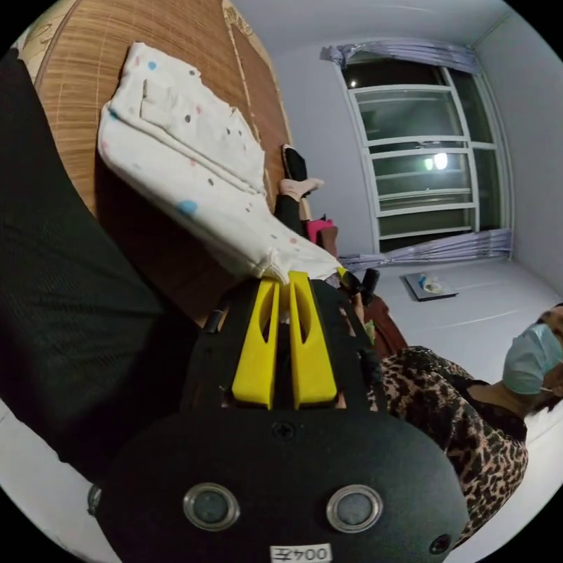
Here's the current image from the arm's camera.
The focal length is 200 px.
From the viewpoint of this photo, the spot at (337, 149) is 2.185 metres away.
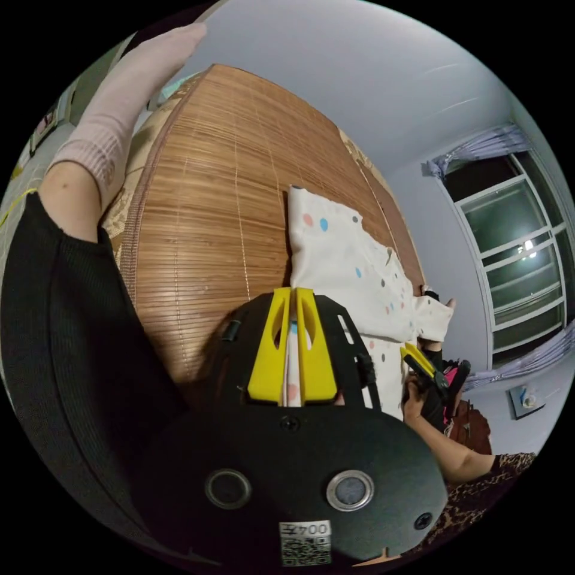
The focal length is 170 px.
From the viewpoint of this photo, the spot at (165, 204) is 0.154 metres away.
